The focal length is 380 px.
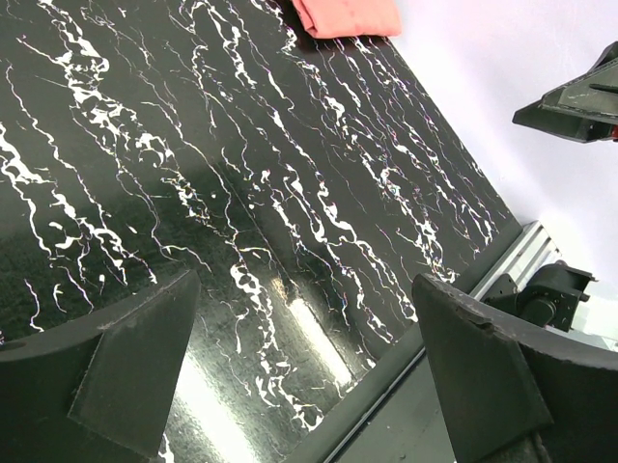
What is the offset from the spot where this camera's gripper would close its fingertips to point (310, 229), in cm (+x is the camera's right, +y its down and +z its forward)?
(0.2, -2.7, 36.2)

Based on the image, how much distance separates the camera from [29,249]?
0.349m

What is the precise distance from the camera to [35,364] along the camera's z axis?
63mm

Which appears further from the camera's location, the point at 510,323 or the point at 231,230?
the point at 231,230

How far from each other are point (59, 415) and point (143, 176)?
39.9 centimetres

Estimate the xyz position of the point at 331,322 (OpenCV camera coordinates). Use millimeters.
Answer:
(27, 110, 474)

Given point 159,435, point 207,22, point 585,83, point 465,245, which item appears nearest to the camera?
point 159,435

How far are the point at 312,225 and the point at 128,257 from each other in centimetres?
23.2

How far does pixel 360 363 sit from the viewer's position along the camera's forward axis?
473 millimetres

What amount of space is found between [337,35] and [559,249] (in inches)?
25.14

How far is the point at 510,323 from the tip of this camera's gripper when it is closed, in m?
0.075

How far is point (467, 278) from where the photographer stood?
0.629 m

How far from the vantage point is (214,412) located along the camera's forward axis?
374 mm

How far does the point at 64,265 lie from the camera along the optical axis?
1.173 ft

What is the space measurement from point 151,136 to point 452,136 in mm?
580

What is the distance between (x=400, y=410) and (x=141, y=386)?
1.451 feet

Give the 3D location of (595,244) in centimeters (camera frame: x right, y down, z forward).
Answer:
(57.4, 1.9, 75.0)

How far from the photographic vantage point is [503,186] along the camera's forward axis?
2.582 ft

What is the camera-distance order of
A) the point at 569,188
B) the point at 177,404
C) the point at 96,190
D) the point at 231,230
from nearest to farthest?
the point at 177,404
the point at 96,190
the point at 231,230
the point at 569,188

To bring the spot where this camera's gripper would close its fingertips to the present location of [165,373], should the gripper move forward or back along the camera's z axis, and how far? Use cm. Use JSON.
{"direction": "back", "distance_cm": 3.1}

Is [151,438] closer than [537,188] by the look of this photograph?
Yes

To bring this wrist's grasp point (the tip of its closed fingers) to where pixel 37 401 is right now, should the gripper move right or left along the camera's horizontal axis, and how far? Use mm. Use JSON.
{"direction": "left", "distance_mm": 45}

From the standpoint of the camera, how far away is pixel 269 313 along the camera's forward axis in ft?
1.443

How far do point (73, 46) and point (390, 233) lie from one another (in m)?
0.482

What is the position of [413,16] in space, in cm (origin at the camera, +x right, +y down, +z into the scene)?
(21.7, -45.8, 78.2)

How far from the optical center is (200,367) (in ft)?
1.257

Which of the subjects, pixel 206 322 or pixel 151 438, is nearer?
pixel 151 438
